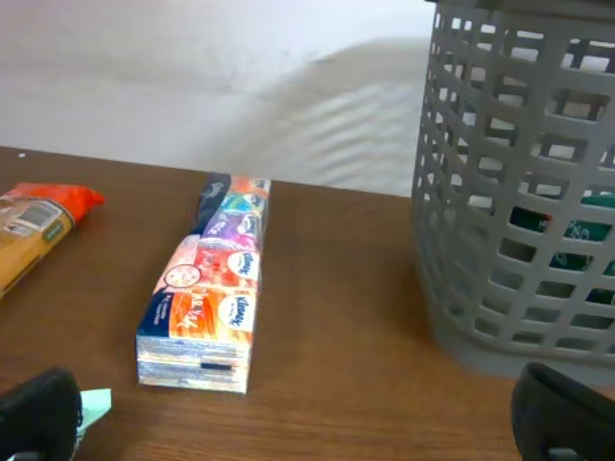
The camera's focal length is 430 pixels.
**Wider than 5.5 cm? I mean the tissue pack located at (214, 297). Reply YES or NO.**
YES

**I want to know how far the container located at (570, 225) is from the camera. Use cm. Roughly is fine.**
25 cm

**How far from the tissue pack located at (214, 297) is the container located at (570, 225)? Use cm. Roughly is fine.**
23 cm

